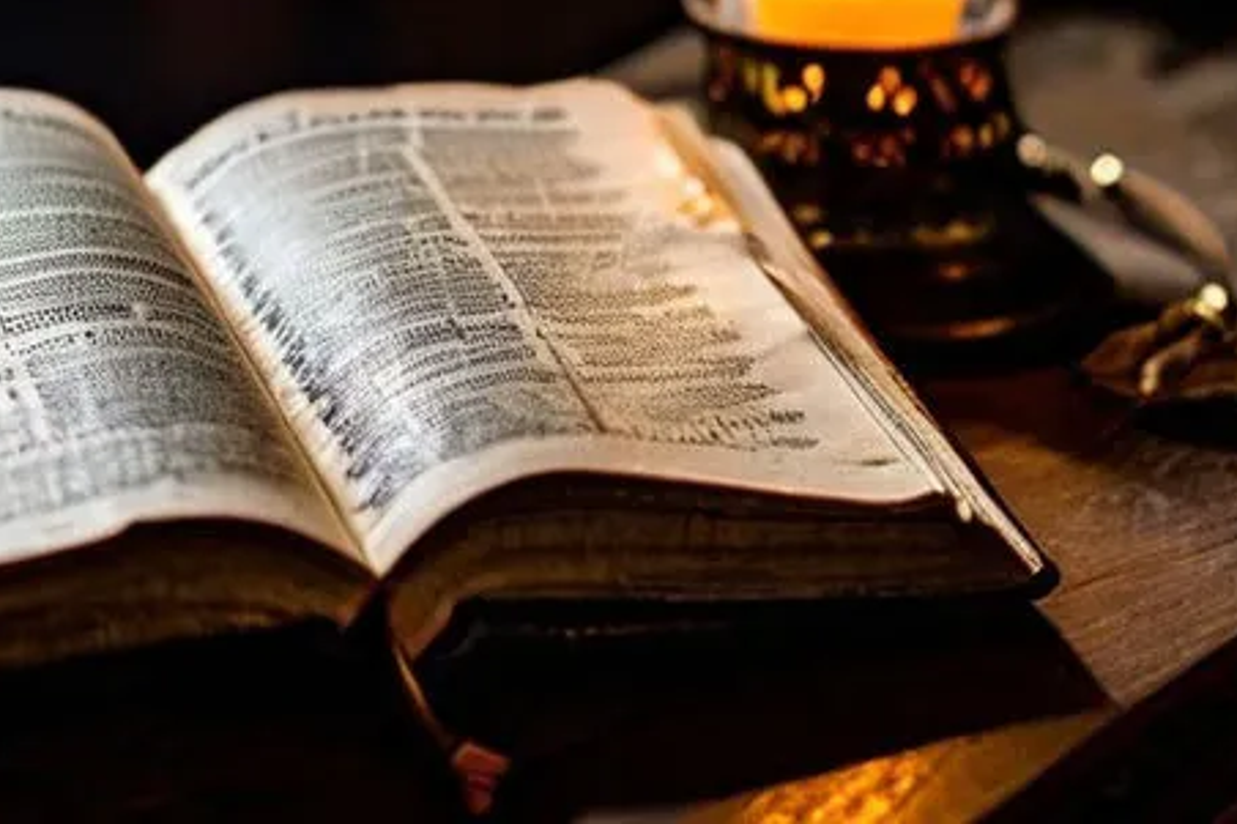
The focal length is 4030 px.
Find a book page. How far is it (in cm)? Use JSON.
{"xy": [513, 305], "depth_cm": 81.3}
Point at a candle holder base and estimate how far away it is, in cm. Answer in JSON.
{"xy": [909, 190], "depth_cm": 89.9}
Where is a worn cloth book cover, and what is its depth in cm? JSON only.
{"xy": [220, 387], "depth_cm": 77.4}
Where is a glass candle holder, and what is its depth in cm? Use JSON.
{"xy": [882, 28], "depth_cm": 90.4}
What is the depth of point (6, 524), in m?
0.73
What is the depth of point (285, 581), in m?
0.74
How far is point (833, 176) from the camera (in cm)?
90.3
